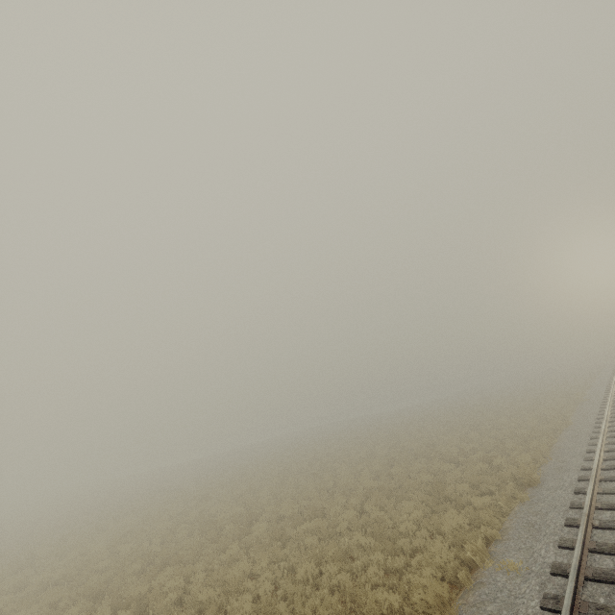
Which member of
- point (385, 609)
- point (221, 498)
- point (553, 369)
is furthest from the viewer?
point (553, 369)

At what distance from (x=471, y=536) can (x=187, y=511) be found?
17981 millimetres

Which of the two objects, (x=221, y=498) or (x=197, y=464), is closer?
(x=221, y=498)

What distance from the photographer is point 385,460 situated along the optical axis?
19.8 m

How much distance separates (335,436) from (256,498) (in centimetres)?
2251

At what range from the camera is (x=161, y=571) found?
11.1 meters

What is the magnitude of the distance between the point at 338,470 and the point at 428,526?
11181mm

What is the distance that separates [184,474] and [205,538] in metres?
27.2

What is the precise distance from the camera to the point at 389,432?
108ft

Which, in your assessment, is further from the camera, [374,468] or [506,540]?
[374,468]

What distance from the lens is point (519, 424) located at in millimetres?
21328

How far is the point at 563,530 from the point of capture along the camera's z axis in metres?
7.52

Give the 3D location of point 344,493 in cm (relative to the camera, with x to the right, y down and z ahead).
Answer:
(184, 924, 1528)

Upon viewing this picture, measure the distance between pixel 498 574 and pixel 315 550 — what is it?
5.25m

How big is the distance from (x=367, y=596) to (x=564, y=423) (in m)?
16.9

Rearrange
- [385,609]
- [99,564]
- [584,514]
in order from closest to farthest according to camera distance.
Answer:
1. [385,609]
2. [584,514]
3. [99,564]

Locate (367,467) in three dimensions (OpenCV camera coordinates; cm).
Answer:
(365, 973, 1870)

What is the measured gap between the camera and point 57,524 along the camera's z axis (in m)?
24.8

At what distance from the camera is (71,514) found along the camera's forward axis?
28281 mm

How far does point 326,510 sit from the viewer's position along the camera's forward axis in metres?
13.6

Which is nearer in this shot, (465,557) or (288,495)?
(465,557)

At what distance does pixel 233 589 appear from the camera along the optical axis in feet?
29.3
